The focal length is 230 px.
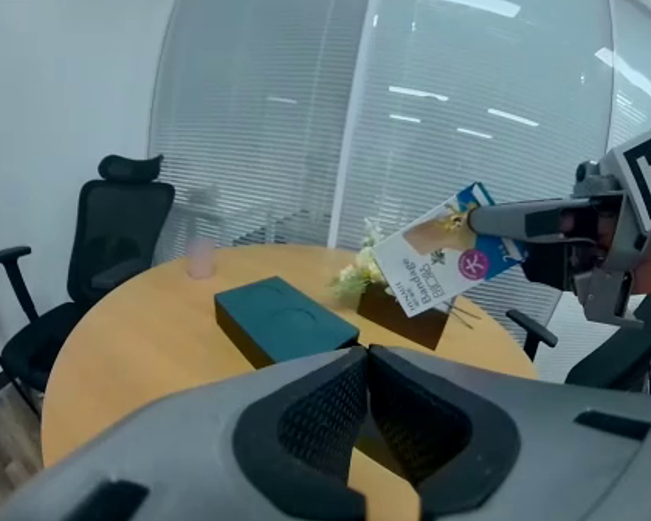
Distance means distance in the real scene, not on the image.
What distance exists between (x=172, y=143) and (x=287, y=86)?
66.7 centimetres

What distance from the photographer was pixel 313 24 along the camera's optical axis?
2.143ft

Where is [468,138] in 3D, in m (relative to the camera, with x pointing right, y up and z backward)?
(0.508, 0.429, -0.670)

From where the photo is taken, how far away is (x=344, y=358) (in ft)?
0.314

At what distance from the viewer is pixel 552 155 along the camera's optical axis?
59.0 cm

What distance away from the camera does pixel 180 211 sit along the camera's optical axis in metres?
1.125

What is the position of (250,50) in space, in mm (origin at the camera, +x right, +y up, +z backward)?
(-348, 870, -750)

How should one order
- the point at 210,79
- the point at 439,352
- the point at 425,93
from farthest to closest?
the point at 210,79, the point at 425,93, the point at 439,352

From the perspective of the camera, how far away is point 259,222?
102.1 cm

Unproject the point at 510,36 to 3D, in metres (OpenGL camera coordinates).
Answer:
(0.670, 0.819, -0.466)

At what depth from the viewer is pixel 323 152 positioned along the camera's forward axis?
0.839 m

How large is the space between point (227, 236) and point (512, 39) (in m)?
1.484

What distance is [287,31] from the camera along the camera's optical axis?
0.688m

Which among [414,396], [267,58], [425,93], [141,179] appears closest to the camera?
[414,396]

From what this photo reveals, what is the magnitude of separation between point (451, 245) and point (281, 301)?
337mm

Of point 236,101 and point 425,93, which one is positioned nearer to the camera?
point 425,93

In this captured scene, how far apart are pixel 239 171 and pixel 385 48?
77.1 cm

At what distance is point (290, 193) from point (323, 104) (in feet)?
1.227

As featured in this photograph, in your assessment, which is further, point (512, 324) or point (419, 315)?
point (512, 324)

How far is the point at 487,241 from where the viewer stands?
0.184m

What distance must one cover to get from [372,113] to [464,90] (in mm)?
351

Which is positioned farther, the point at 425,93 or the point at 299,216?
the point at 299,216

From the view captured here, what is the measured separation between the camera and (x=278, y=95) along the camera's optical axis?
0.798 metres
